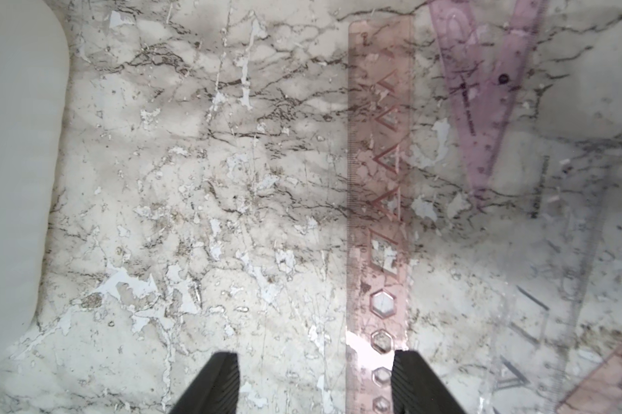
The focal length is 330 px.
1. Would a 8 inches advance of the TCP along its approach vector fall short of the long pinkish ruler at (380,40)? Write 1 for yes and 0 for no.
0
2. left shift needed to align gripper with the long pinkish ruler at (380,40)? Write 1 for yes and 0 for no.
0
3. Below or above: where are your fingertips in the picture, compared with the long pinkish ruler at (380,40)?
below
